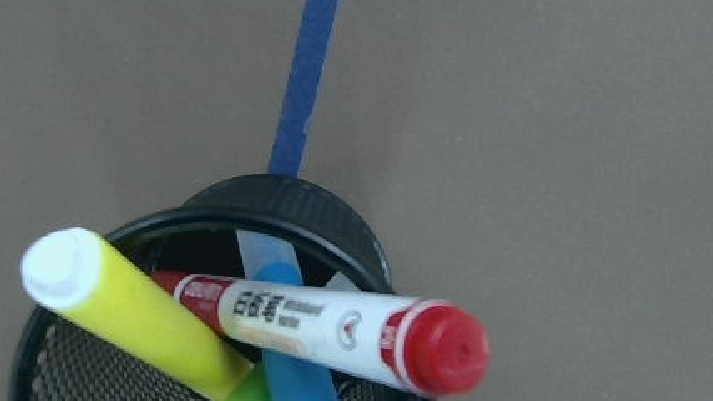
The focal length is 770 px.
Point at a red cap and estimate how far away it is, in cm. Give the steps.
Position in the image: (446, 348)
Endpoints: (446, 303), (446, 393)
Size in pixels = 393 - 303 = 90 px
Real size ≈ 1.4 cm
Depth = focal length * real size / size in pixels = 770 * 1.4 / 90 = 12.0 cm
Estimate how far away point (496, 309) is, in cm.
24.9
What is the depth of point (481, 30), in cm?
23.9
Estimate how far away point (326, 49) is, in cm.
24.4
